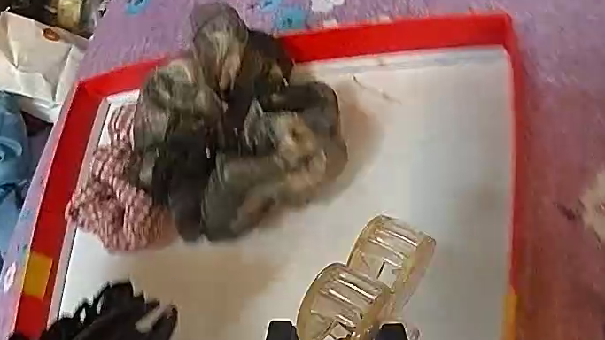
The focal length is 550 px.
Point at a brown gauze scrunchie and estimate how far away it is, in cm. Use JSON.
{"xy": [233, 140], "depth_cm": 22.9}
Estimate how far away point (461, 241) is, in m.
0.21
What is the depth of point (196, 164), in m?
0.23
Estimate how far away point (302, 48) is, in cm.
25.7
